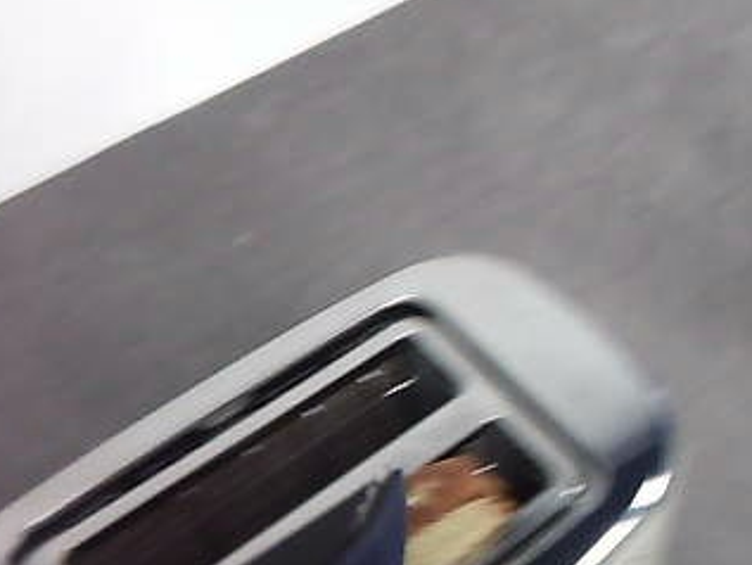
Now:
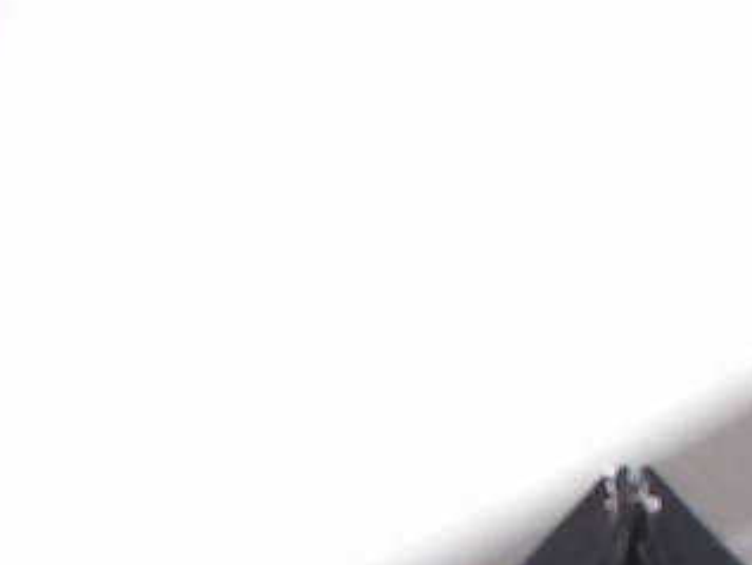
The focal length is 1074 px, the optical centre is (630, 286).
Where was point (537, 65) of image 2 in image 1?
out of view
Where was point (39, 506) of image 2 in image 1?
out of view
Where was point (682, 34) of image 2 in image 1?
out of view
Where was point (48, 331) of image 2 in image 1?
out of view
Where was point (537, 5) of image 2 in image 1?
out of view
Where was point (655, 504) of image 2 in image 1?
on the gripper
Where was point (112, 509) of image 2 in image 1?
out of view
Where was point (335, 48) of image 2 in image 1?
out of view
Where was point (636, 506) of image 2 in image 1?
on the gripper
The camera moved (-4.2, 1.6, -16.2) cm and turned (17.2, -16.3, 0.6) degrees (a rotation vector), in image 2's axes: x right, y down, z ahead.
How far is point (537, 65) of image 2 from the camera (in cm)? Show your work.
Same point in image 1: out of view, so can't triangulate
Depth ≈ 79.9 cm
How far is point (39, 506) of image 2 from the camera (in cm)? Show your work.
Same point in image 1: out of view, so can't triangulate
Depth ≈ 71.0 cm
